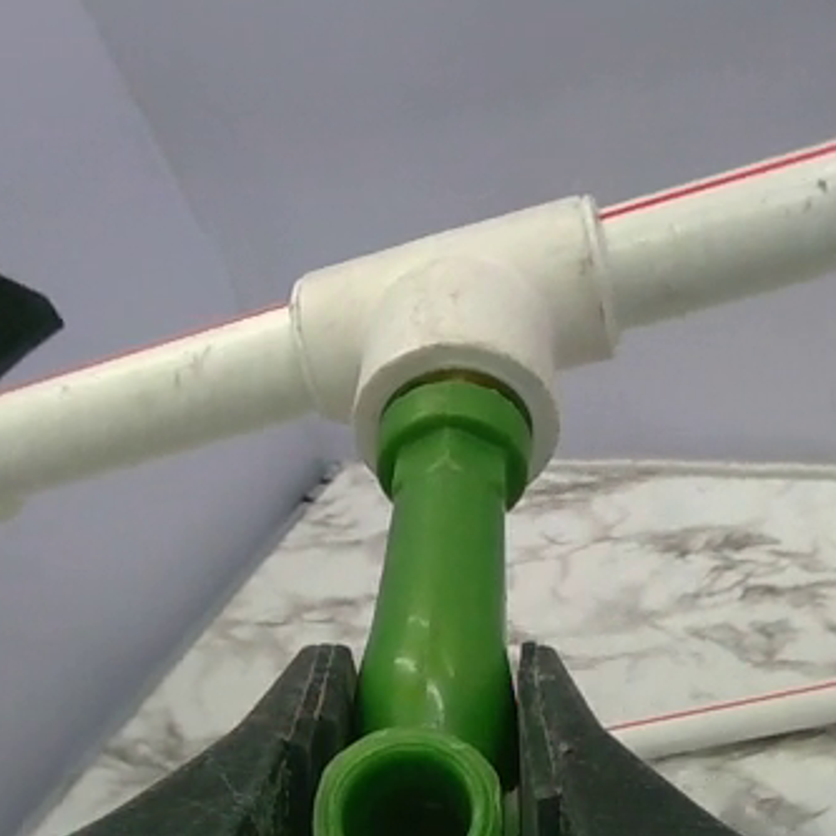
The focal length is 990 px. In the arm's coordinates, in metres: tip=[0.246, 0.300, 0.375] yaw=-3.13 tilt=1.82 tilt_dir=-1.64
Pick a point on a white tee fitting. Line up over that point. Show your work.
White tee fitting: pixel (500, 300)
Spot straight below the gripper: (433, 675)
Offset right in the picture ≈ 0.022 m
Offset up in the picture ≈ 0.062 m
Picture right, in the arm's axes = (cos(yaw), sin(yaw)) = (cos(-3.13), sin(-3.13)) = (-1.000, -0.012)
Picture up, in the arm's axes = (-sin(yaw), cos(yaw)) = (0.012, -1.000)
Move = offset right × picture right + offset up × picture up = 0.022 × (-1.000, -0.012) + 0.062 × (0.012, -1.000) = (-0.021, -0.062) m
Target = tip + move = (0.246, 0.300) + (-0.021, -0.062) = (0.225, 0.238) m
Distance to move = √((-0.021)² + (-0.062)²) = 0.065 m
Lined up already (within 0.02 m)? 0.065 ≥ 0.02, so no
